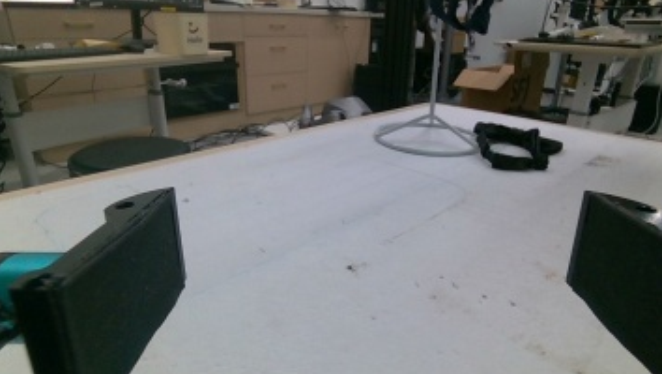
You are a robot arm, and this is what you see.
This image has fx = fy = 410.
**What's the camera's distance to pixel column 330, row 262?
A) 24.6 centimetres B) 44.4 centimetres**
A) 24.6 centimetres

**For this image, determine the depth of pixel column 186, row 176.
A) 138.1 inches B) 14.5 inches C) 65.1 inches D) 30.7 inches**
B) 14.5 inches

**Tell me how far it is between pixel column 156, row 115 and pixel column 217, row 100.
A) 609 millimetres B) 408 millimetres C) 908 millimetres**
C) 908 millimetres

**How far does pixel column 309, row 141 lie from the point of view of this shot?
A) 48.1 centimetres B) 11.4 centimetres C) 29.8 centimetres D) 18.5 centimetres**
A) 48.1 centimetres

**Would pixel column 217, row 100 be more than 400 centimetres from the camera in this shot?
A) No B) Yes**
A) No

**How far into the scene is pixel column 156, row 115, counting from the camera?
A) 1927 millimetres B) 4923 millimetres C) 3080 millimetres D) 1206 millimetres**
A) 1927 millimetres

